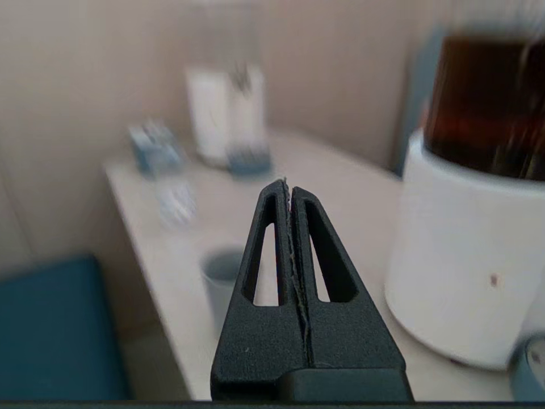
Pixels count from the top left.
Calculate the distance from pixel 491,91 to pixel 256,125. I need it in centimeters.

76.0 cm

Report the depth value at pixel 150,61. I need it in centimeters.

110.7 cm

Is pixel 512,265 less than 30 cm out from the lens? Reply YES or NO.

NO

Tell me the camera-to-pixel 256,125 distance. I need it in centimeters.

105.9 cm

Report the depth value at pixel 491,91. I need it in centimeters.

35.0 cm

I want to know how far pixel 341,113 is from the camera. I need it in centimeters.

151.7 cm

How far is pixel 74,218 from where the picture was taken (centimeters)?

117.3 cm

